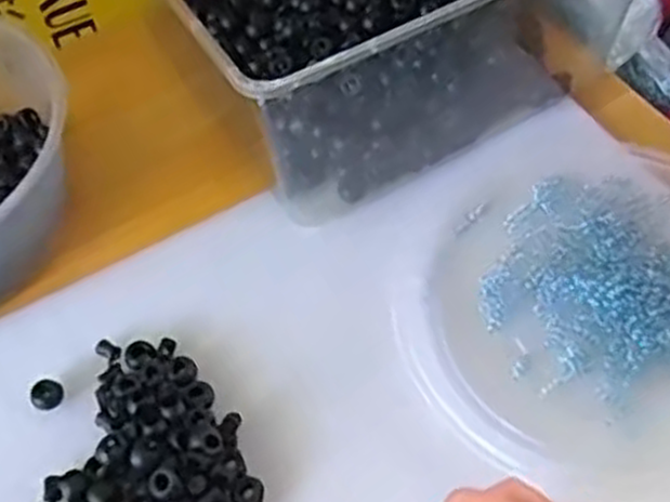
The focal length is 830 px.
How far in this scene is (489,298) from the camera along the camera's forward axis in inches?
19.99

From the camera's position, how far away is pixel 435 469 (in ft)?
1.457

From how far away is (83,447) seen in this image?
1.554 feet

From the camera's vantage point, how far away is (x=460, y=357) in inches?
19.20

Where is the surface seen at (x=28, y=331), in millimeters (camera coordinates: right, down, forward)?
(-195, 51, 532)

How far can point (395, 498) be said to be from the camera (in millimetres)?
442

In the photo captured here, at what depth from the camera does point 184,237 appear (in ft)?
1.882

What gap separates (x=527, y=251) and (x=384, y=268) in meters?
0.091

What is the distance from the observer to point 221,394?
1.600ft

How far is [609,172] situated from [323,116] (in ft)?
0.654

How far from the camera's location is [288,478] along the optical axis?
457 mm

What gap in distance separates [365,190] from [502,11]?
18.2 cm

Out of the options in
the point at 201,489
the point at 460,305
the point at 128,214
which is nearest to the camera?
the point at 201,489

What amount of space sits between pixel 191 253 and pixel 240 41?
176 millimetres

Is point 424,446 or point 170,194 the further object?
point 170,194

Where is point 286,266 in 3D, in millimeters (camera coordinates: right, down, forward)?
(-31, 10, 535)

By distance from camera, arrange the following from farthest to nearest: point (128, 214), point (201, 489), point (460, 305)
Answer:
1. point (128, 214)
2. point (460, 305)
3. point (201, 489)

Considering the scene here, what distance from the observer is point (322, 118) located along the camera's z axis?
22.70 inches

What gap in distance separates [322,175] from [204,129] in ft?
0.425

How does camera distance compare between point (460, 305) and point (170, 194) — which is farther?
point (170, 194)

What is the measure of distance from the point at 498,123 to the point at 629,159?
0.093 m

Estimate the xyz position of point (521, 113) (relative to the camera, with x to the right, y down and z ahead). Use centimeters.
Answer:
(13.3, -9.8, 58.7)
